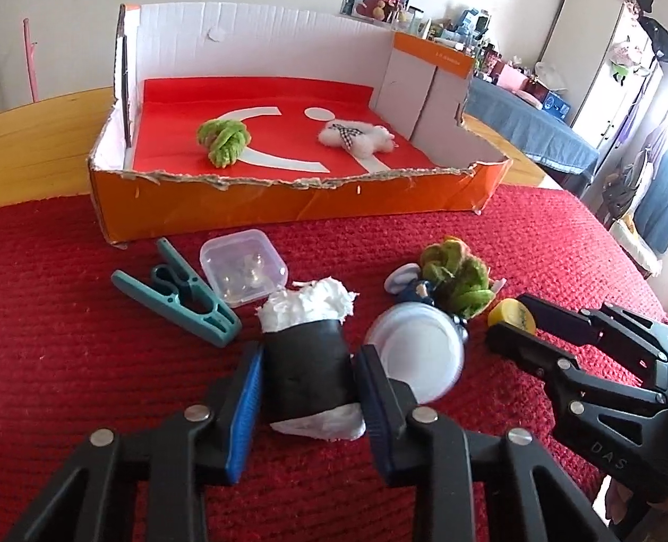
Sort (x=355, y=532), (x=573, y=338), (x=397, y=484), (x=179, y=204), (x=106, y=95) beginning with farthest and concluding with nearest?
(x=106, y=95)
(x=573, y=338)
(x=179, y=204)
(x=355, y=532)
(x=397, y=484)

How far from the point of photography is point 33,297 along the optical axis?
0.105 m

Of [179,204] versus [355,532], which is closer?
[355,532]

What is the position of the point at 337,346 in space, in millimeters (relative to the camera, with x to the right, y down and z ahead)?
(2, 27, 114)

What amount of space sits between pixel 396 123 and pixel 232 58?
0.610 ft

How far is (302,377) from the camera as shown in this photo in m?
0.104

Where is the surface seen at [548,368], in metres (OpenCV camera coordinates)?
(0.104, 0.046, 0.127)

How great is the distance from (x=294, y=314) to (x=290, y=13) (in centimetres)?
30.2

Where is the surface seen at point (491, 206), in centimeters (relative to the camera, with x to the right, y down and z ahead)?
(14.8, -5.9, 27.5)

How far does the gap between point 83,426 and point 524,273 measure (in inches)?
10.86

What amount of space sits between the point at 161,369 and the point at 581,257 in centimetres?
37.5

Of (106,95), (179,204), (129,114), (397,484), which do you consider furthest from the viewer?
(106,95)

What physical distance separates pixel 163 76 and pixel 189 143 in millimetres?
105

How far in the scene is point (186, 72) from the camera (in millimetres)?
246

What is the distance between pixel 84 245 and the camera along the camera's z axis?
0.133 metres

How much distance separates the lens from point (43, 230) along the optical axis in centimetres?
13.0

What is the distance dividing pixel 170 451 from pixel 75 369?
74 millimetres

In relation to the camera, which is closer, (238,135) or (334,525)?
(334,525)

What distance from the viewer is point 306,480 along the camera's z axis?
0.316 feet

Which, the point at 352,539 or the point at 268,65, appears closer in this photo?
the point at 352,539

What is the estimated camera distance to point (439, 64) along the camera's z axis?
0.255 metres

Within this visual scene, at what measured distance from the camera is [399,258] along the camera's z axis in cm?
18.7

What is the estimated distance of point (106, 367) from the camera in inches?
3.95
